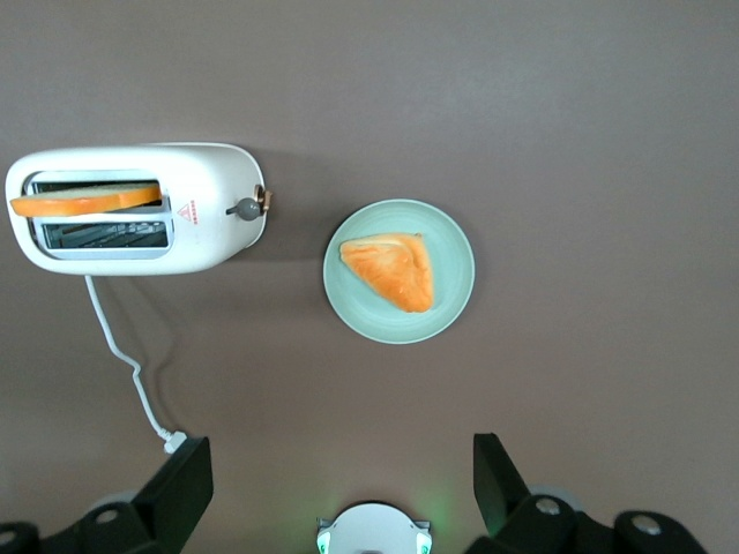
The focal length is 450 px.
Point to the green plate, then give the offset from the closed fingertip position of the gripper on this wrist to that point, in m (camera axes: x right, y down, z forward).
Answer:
(452,299), offset (0.114, -0.024, 0.447)

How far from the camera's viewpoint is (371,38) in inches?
20.88

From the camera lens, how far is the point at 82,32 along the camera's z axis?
21.26 inches

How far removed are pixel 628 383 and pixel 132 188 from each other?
68.7cm

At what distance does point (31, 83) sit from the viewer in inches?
21.97

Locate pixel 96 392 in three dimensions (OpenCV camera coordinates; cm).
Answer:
(-42.7, 17.7, 67.6)

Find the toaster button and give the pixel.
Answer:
(245, 207)

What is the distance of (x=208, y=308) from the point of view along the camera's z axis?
2.076ft

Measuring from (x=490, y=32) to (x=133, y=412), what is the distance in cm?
73.2

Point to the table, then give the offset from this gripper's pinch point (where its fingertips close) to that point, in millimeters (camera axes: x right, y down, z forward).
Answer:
[577,114], offset (261, -255, 391)

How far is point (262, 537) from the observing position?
0.744m

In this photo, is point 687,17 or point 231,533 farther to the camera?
point 231,533

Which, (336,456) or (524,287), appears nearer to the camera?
(524,287)

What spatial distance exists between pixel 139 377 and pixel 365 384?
343mm

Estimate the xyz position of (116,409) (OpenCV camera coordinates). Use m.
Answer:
(-0.401, 0.203, 0.683)

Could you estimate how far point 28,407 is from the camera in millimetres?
688

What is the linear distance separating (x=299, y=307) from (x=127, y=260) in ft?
0.777

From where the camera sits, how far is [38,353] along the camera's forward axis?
2.169 feet

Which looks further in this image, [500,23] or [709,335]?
[709,335]

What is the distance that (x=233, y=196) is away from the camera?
0.464 metres
